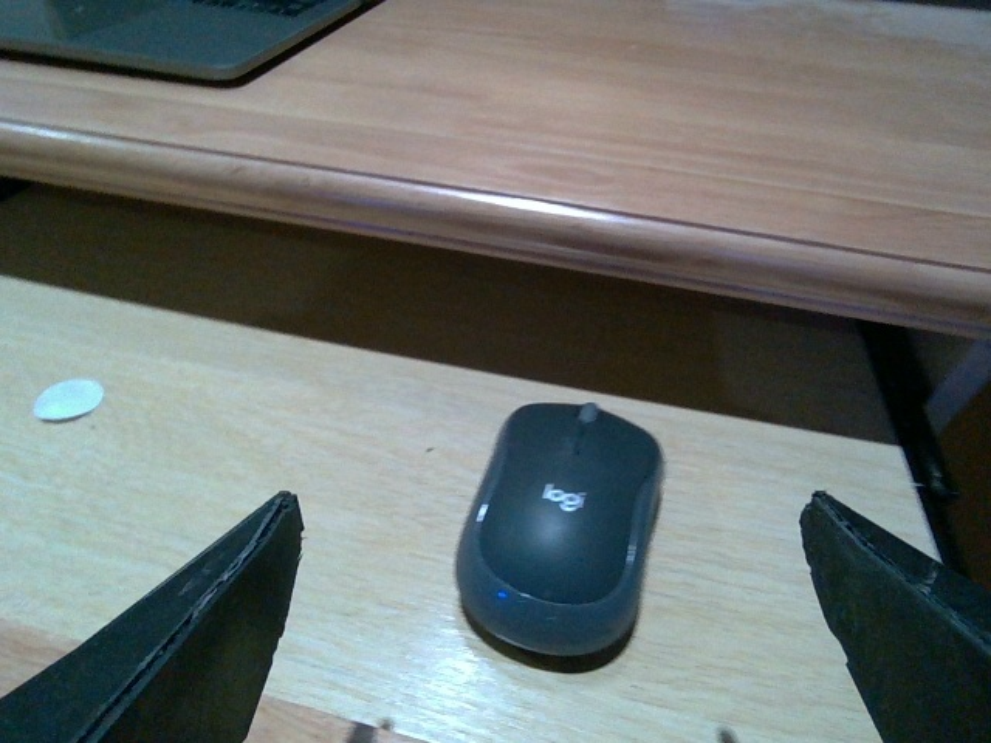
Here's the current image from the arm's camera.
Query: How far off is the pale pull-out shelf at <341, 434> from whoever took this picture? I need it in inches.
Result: 9.5 inches
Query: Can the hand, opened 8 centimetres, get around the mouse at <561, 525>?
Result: yes
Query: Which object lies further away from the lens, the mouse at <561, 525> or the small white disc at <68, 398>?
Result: the small white disc
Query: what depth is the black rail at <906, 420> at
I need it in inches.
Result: 10.0 inches
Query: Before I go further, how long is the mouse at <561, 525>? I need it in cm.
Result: 8.4 centimetres
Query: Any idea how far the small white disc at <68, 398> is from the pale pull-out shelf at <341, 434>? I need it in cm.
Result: 11.5 centimetres
